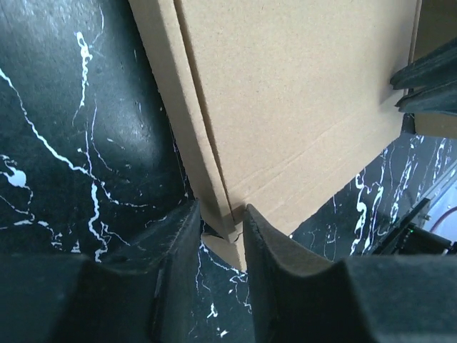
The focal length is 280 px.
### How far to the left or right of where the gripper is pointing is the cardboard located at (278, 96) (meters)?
right by 0.029

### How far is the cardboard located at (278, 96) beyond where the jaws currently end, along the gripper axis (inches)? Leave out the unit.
1.4

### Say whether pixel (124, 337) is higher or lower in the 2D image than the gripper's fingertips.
lower

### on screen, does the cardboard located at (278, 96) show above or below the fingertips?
above

